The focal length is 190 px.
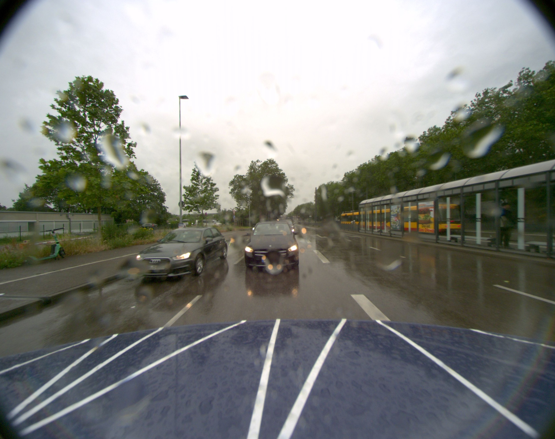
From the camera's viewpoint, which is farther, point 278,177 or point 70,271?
point 278,177

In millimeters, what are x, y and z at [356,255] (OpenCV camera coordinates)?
(3523, 1503, 8769)

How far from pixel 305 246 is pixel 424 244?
21.4 feet

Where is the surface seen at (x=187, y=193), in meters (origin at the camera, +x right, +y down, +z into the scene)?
(-10.27, -3.21, 21.96)

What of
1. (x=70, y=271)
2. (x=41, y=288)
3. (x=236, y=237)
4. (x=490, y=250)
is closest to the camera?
(x=41, y=288)

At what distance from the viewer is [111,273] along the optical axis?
6208 millimetres

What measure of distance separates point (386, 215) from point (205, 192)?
58.5ft

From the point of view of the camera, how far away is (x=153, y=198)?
4853cm

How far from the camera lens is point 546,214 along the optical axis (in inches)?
235

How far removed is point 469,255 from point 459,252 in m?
0.49

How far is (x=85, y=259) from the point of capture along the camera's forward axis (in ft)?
26.8

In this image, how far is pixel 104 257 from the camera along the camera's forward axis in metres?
8.72

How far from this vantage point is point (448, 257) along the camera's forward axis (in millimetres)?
7668

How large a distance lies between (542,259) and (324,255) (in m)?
6.81

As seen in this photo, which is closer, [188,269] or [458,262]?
[188,269]

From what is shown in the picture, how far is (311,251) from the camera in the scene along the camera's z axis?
33.1 feet

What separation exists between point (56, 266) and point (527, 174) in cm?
1659

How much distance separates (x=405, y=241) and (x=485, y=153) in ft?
74.8

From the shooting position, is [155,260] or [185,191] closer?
[155,260]

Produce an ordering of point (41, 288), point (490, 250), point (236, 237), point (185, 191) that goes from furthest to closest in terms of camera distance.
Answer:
point (185, 191) > point (236, 237) > point (490, 250) > point (41, 288)

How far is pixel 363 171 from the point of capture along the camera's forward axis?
55.6m

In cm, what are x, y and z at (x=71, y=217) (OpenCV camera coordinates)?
(-3921, -73, 3691)

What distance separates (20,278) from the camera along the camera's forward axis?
560cm
